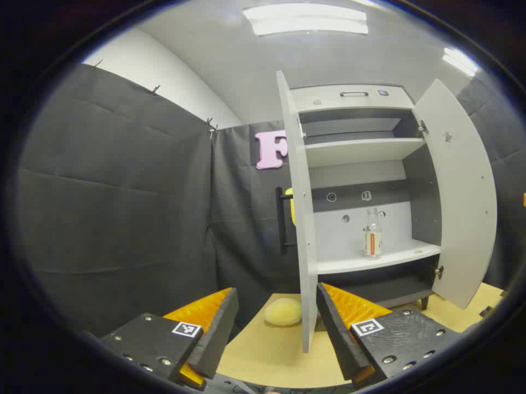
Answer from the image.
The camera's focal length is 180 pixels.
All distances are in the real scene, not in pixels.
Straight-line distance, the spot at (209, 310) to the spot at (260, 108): 324.1 cm.
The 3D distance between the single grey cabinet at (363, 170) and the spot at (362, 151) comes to 17.8 cm.
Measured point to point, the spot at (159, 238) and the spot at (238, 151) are 87.9 cm apart.
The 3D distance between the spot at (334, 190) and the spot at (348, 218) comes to 16.8 cm.
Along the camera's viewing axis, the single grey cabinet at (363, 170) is 73.2 cm out.
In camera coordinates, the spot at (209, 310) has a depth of 10.4 cm.
